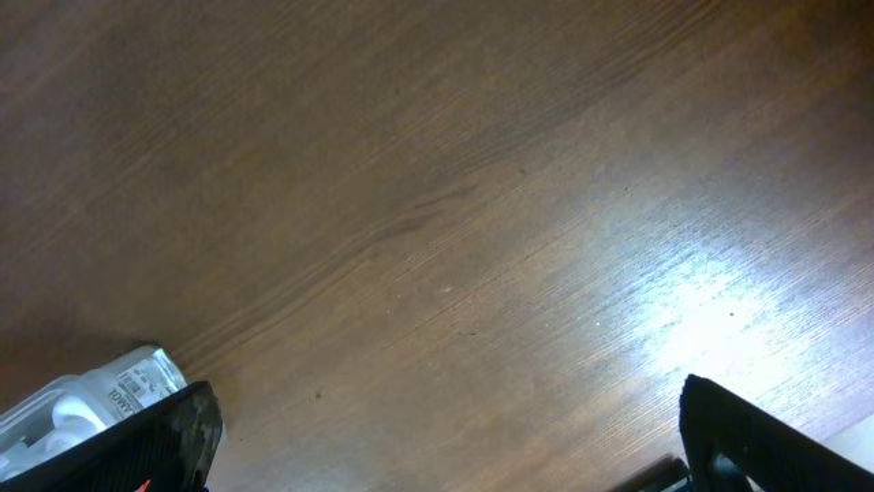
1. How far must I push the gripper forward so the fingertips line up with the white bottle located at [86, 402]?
0.157 m
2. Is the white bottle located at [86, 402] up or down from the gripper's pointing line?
down
